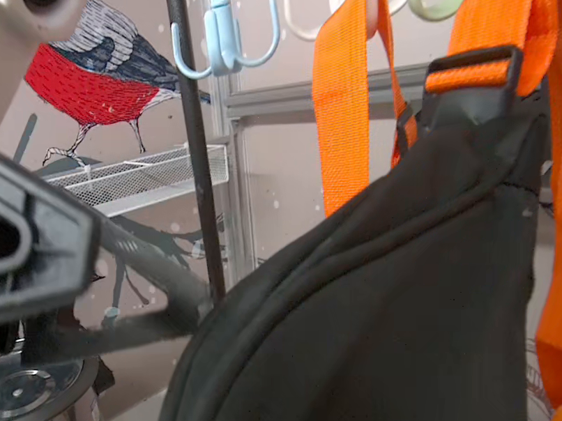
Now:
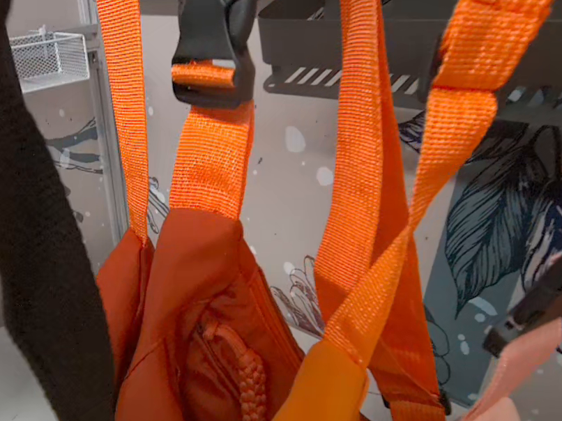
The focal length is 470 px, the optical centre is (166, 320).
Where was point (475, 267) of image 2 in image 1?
out of view
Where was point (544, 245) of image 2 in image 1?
out of view
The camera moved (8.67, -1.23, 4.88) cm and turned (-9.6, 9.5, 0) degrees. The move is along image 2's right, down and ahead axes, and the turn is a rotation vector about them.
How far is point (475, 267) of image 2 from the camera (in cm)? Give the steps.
In image 1: out of view, so can't triangulate
Depth by eye: about 52.7 cm
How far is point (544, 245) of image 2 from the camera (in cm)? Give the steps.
In image 1: out of view, so can't triangulate
Depth by eye: about 47.2 cm
